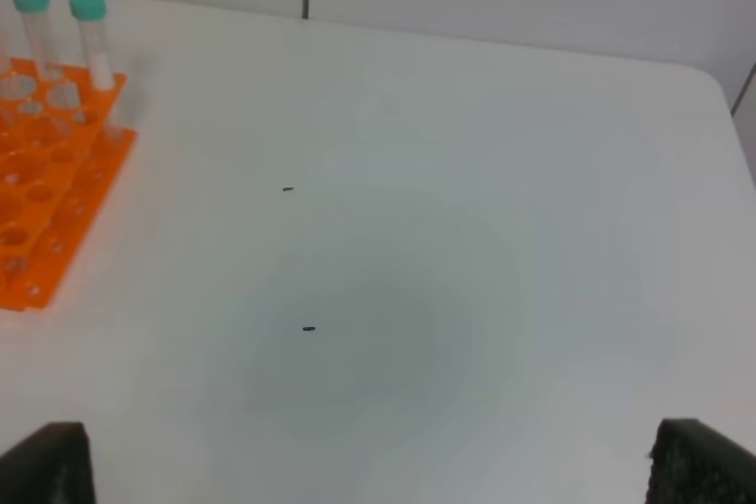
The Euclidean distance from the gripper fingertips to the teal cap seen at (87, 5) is 426 millimetres.
